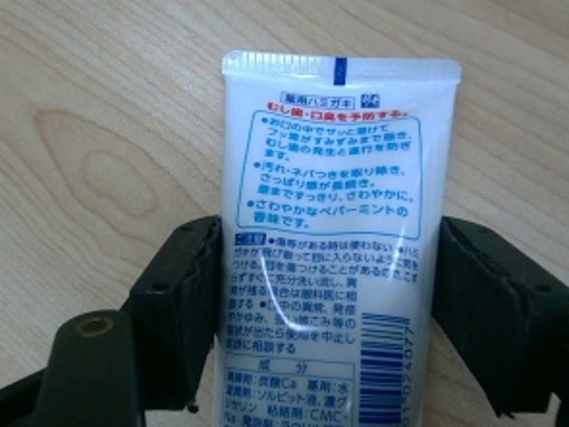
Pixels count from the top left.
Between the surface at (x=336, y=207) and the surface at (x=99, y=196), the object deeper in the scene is the surface at (x=99, y=196).
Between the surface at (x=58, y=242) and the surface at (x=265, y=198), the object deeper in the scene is the surface at (x=58, y=242).
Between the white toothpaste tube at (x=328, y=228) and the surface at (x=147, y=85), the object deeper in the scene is the surface at (x=147, y=85).
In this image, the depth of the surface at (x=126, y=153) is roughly 0.118 meters.
